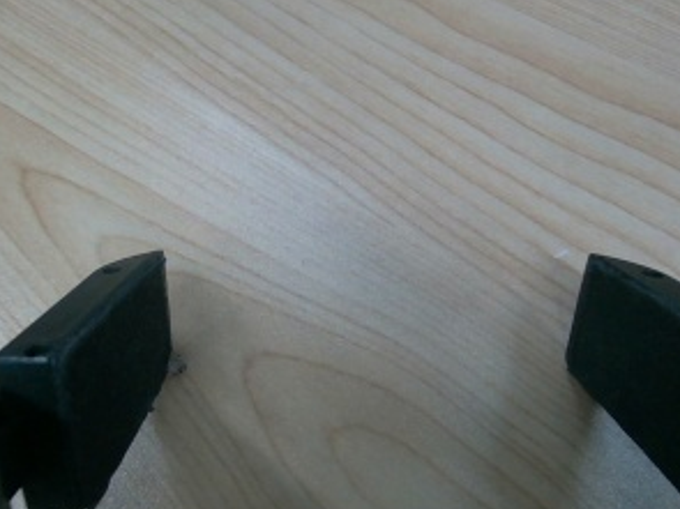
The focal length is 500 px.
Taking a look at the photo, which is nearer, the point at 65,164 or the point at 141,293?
the point at 141,293

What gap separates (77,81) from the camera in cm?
13.5

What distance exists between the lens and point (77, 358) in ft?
0.197

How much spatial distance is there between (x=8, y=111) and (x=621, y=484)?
6.51 inches

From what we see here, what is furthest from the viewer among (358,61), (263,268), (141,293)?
(358,61)

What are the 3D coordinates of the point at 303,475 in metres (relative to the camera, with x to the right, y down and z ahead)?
(-0.007, 0.041, 0.091)

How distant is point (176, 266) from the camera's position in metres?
0.110

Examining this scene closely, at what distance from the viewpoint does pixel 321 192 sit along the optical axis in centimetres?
12.0

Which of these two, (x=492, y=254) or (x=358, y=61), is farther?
(x=358, y=61)

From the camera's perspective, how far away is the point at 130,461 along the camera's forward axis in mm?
91

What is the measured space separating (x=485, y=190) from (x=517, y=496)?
0.220 feet

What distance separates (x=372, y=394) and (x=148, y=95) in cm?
9.8

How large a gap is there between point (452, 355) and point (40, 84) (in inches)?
5.09

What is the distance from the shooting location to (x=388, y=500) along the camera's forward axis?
9.0 cm

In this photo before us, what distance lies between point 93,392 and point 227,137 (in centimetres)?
8.0

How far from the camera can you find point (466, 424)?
3.79 inches

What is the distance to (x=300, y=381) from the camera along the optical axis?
9.9 centimetres

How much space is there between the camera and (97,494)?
65 mm

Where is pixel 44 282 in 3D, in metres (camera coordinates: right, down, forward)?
(-0.065, 0.006, 0.107)

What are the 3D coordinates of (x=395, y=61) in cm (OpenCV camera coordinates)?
(1.5, -5.4, 14.2)

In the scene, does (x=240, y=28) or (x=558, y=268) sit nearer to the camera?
(x=558, y=268)

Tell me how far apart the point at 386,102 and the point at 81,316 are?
0.097 metres

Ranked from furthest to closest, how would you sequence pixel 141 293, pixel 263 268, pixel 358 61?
pixel 358 61
pixel 263 268
pixel 141 293
